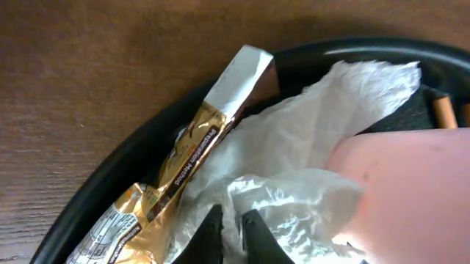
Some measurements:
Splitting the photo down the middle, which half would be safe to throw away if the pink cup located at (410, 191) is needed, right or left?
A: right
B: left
B
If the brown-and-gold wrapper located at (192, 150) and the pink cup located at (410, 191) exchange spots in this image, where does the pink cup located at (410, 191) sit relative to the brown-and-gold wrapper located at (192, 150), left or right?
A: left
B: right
A
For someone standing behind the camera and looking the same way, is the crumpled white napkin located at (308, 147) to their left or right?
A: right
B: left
A
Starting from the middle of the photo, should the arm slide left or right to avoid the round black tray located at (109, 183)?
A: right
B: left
A
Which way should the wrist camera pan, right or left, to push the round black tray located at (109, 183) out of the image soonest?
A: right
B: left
A
